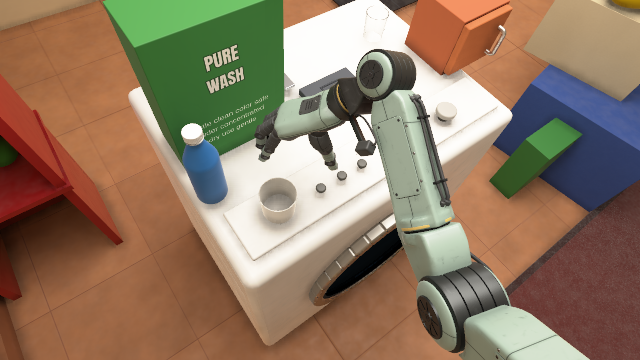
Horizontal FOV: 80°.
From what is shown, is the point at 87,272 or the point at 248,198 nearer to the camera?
the point at 248,198

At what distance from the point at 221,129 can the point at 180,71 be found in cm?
19.9

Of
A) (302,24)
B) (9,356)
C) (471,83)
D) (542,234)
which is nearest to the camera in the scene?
(471,83)

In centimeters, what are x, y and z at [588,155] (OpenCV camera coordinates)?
(122.1, -11.1, 174.5)

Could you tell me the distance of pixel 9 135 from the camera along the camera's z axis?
1.007m

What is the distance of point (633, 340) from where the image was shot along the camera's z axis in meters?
1.596

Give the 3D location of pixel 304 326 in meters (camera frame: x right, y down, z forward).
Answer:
(-0.063, 0.592, 1.549)

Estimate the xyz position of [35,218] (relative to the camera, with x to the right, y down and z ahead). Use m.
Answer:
(-1.262, 0.171, 1.701)

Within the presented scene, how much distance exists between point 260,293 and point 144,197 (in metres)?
1.198

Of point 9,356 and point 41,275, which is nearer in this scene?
point 9,356

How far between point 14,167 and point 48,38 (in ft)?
4.672

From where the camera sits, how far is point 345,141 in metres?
0.967

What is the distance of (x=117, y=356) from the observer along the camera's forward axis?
144.7 cm

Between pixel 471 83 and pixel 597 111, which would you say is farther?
pixel 597 111

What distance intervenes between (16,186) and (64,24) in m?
1.594

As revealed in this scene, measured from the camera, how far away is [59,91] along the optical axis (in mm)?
2077

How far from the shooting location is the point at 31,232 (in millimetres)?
1668

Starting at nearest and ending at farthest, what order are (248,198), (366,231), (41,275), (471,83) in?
(248,198), (366,231), (471,83), (41,275)

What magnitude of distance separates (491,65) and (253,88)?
2.100 meters

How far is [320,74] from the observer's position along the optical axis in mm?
1081

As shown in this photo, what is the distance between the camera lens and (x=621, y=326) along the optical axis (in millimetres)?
1622

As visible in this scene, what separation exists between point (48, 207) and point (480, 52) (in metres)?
1.867

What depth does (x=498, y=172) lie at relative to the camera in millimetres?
1891
